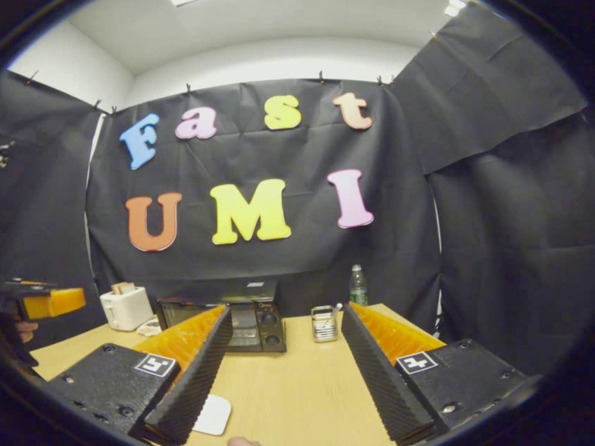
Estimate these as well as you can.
Report the depth value at pixel <164, 359>. (in cm)
Answer:
6.4
If you stretched a string from pixel <465, 297> straight to pixel <470, 215>, how long would it be, in cm?
Answer:
41.9
Need depth of pixel <171, 342> from the camera. (in cm)
Answer:
8.4
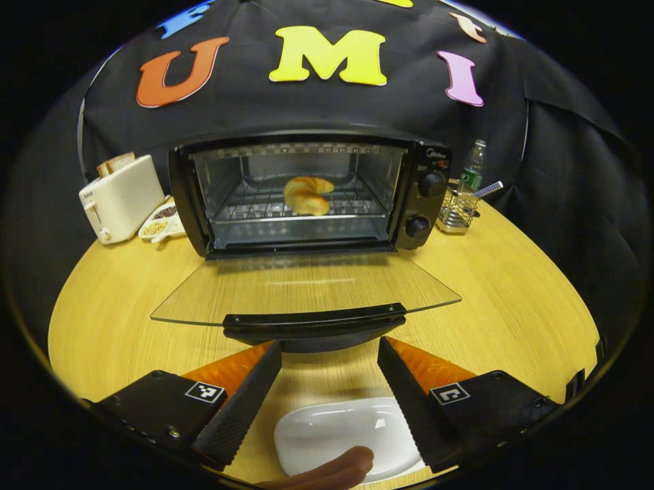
Report the depth value at pixel <473, 182>. (in cm)
Answer:
41.2
If you stretched a string from pixel <434, 338> straight to pixel <191, 384>, how long would it be, in cm?
Answer:
22.9
Need depth of pixel <304, 240> from the camera. (in cm)
Answer:
28.1
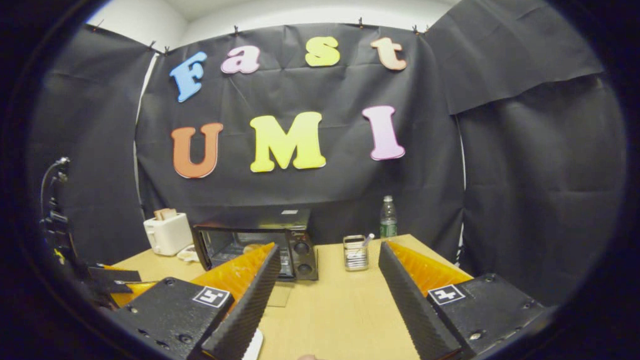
Report the depth value at pixel <229, 34>. (in cm)
Answer:
81.1
If you stretched a string from pixel <258, 273> straight to pixel <238, 281>, how long would it be, in cm?
Answer:
1.4
Need depth of pixel <269, 52> from the camera. (in cm)
Answer:
87.2
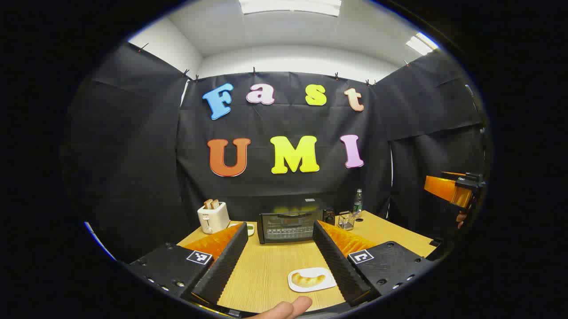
Report the depth value at pixel <341, 235>. (in cm)
Answer:
9.6
If you stretched a string from pixel <257, 167> straight to pixel <315, 99>, how long would it be, in cm?
Answer:
72.7
Need depth of pixel <315, 99> from the camera. (in cm)
Answer:
97.2
